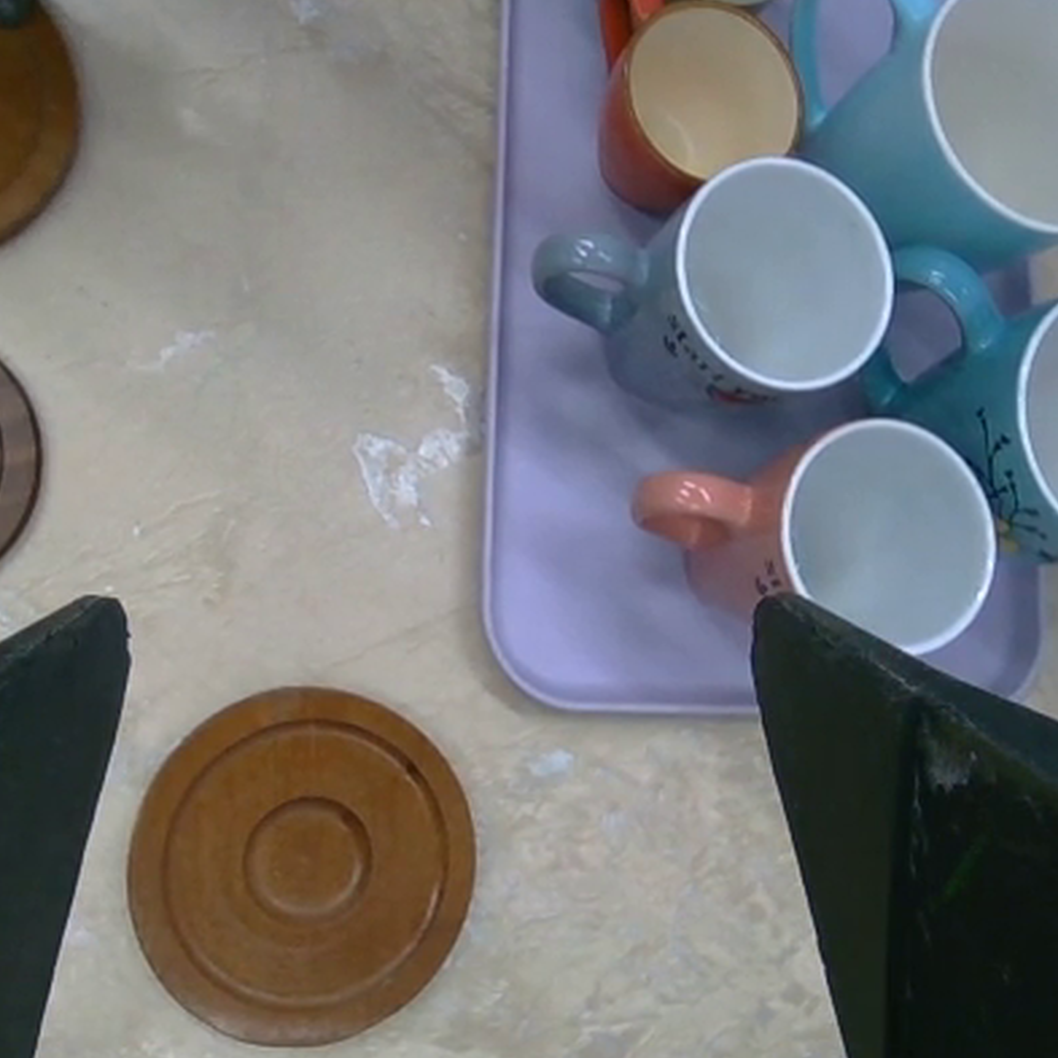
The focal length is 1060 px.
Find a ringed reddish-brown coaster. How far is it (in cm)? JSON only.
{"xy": [305, 835], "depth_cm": 33.6}
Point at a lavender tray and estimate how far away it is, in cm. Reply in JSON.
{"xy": [598, 628], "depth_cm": 36.9}
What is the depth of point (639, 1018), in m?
0.360
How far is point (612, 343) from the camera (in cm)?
36.0
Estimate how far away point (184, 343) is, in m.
0.350
